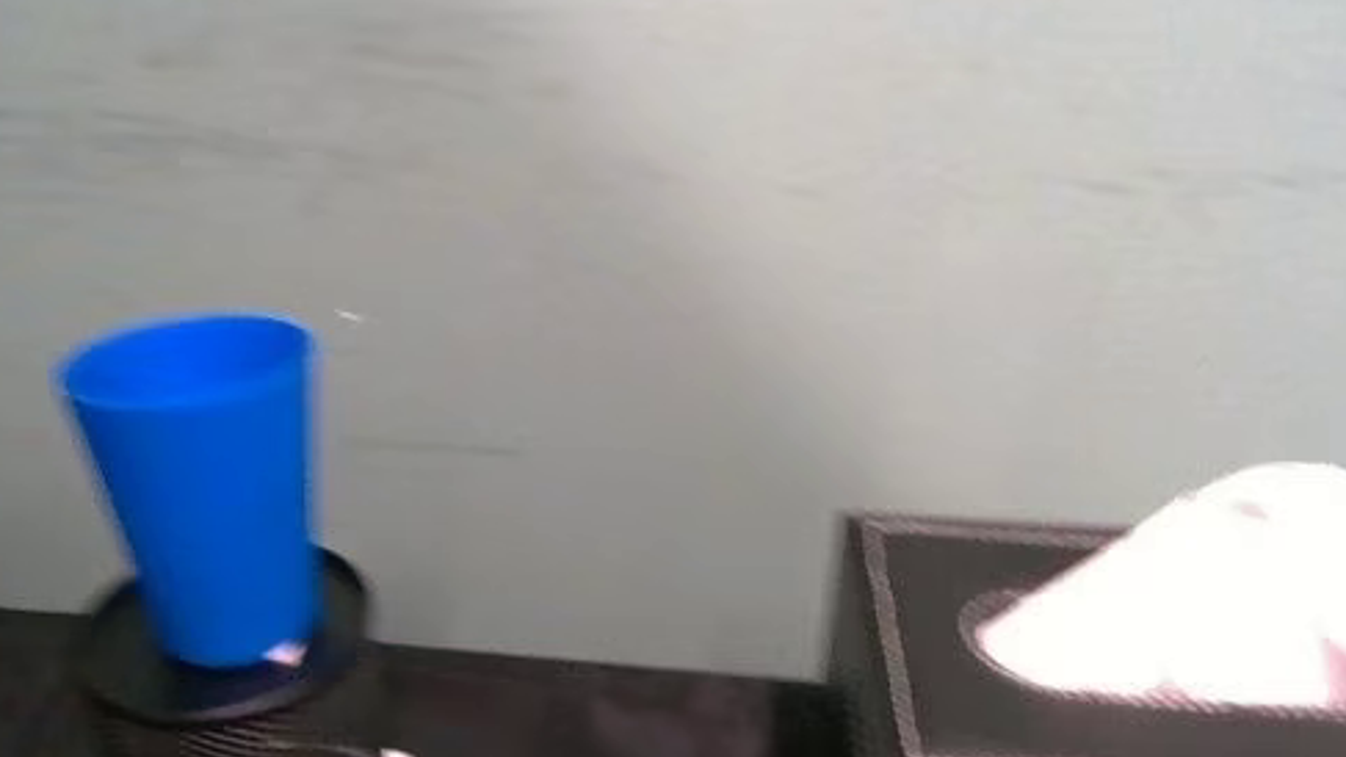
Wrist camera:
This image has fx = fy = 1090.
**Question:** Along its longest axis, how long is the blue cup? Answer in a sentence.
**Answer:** It comes to about 0.093 m.

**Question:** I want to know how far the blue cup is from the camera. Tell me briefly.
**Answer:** 0.246 m, roughly.

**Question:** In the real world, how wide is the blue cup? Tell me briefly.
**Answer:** 0.048 m wide.

